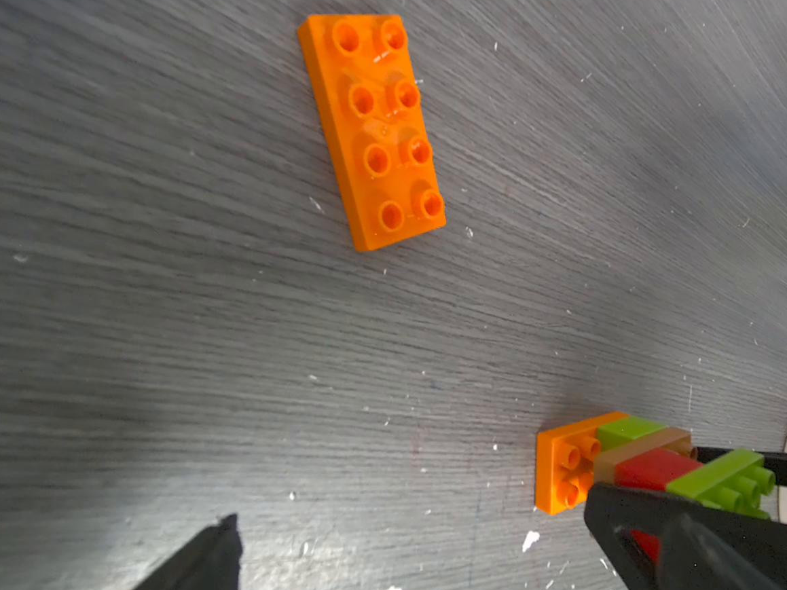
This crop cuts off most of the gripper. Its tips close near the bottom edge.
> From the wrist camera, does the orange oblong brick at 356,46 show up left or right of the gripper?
left
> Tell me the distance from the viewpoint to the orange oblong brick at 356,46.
13.0cm
